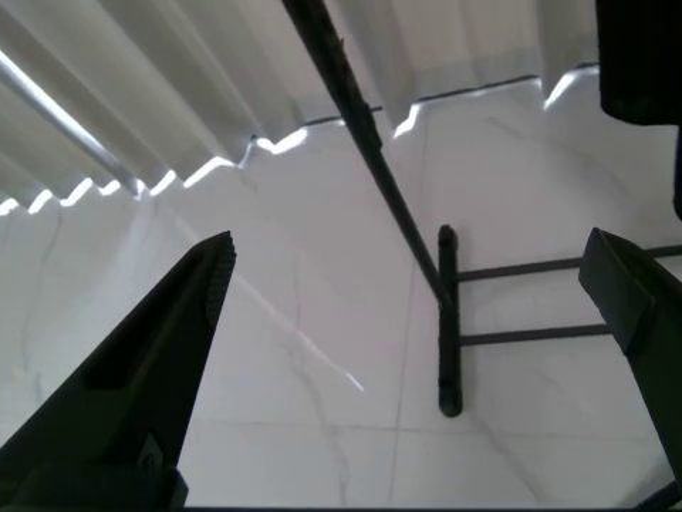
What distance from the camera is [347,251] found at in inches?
43.47

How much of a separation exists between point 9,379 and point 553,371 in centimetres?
139.6

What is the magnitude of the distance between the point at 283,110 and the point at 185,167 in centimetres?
38.7

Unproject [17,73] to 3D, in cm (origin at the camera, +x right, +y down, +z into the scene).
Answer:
(-88.5, -50.3, 131.4)

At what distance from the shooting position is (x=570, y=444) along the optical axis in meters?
0.693

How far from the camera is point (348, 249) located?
1.107 metres

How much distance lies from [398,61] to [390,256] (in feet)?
1.727

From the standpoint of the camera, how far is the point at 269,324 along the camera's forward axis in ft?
3.510

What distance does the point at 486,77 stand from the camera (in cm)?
119.5

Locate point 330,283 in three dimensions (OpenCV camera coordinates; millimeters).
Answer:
(-22, 64, 1069)

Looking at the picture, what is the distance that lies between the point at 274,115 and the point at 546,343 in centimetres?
99.8

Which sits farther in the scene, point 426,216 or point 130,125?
point 130,125

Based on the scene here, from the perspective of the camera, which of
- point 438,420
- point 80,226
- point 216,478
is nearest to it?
point 438,420

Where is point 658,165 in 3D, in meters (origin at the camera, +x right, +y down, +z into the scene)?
(0.655, -0.186, 0.899)

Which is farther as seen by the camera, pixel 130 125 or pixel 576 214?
pixel 130 125

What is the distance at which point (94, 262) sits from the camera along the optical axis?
147.0 centimetres

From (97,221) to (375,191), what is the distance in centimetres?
100.0

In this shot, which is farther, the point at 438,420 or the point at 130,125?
the point at 130,125

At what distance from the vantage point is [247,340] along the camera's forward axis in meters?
1.067

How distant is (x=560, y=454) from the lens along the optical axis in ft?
2.267

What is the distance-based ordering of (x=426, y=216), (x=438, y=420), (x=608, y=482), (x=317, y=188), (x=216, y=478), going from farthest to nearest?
1. (x=317, y=188)
2. (x=426, y=216)
3. (x=216, y=478)
4. (x=438, y=420)
5. (x=608, y=482)

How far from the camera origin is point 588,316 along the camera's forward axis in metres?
0.787

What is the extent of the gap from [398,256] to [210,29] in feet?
2.444
